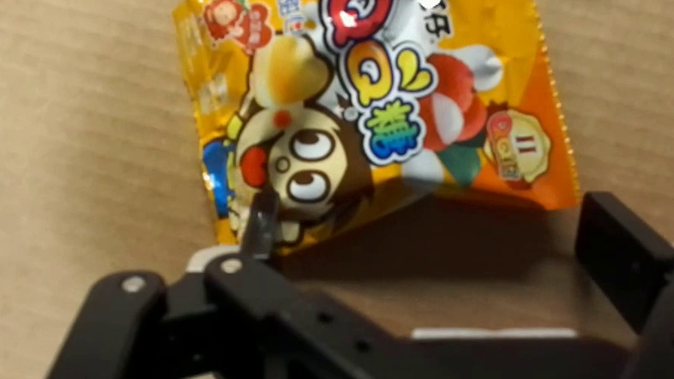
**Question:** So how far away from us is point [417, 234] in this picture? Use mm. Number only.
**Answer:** 173

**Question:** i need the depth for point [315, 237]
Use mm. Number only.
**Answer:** 159

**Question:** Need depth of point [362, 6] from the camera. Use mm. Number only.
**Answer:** 150

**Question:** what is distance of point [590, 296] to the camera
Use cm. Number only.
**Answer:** 17

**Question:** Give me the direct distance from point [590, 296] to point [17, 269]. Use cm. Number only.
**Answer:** 18

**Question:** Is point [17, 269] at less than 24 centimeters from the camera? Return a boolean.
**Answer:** true

